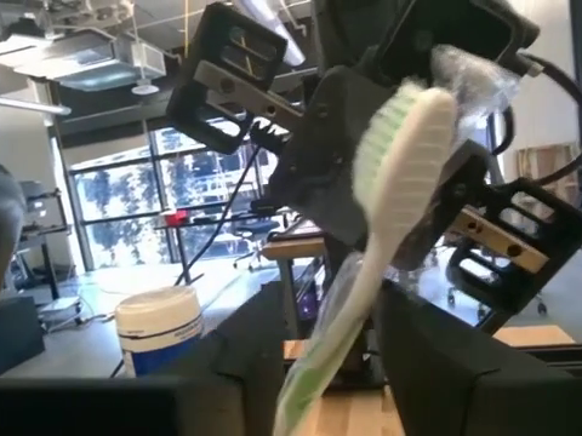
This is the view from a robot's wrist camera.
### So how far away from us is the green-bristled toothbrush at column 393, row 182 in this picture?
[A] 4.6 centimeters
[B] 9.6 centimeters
[B]

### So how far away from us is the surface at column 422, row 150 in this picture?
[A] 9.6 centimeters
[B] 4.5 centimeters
[A]

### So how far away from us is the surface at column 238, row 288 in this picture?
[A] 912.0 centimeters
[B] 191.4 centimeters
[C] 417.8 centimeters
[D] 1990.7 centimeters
[C]

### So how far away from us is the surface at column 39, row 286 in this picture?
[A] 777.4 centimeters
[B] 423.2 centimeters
[B]

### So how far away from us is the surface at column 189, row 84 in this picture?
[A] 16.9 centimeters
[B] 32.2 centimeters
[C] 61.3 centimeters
[A]

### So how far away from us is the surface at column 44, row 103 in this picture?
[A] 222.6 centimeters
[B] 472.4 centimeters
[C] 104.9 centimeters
[B]

